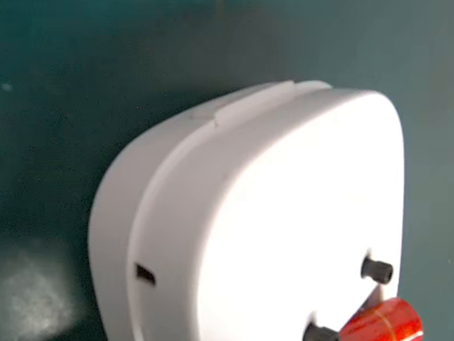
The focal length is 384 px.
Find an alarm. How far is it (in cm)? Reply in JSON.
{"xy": [249, 257], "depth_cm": 7.5}
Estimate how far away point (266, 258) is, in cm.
7.9
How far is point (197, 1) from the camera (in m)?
0.099
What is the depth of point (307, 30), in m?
0.132
